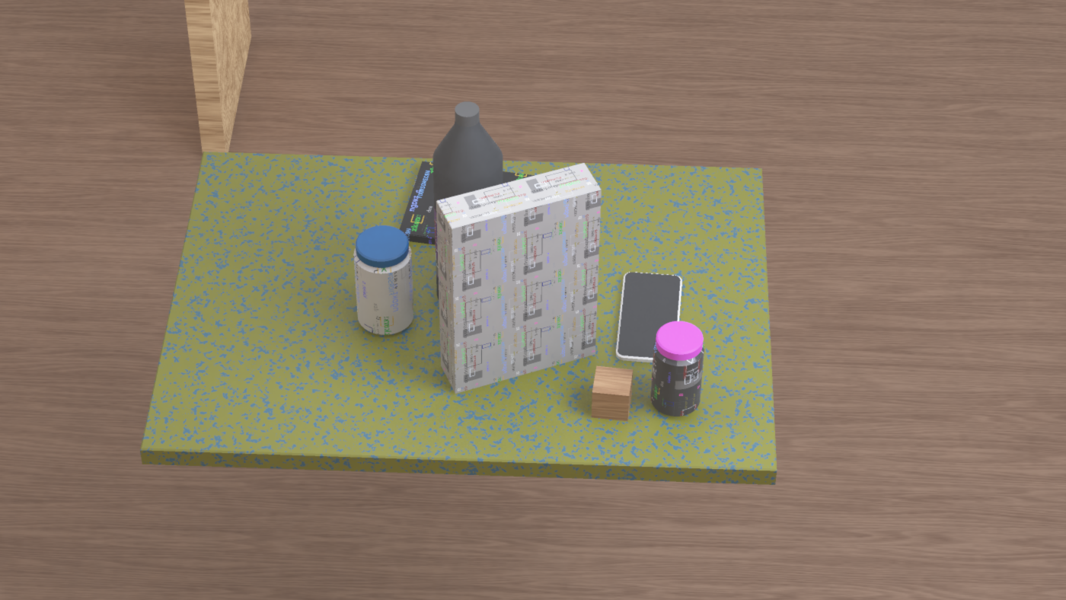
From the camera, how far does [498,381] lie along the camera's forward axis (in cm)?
299.3

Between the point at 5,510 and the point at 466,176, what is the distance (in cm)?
126.1

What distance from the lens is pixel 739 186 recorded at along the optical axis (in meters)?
3.27

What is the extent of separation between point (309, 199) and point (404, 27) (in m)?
1.52

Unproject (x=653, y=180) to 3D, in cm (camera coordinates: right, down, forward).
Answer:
(16.8, -16.5, 327.4)

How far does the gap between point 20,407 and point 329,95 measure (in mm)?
951

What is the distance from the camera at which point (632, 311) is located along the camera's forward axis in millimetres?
3076

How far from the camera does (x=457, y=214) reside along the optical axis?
9.183 ft

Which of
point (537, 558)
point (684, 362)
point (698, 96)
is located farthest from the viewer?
point (698, 96)

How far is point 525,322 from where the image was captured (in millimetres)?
2939

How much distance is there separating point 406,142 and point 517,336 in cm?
155.6

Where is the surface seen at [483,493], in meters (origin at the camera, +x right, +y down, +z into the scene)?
(-0.081, 0.314, 3.823)

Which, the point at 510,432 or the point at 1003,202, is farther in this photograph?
the point at 1003,202

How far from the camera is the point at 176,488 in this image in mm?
3827

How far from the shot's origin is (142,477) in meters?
3.84

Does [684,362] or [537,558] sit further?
[537,558]

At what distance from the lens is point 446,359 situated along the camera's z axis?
2976mm
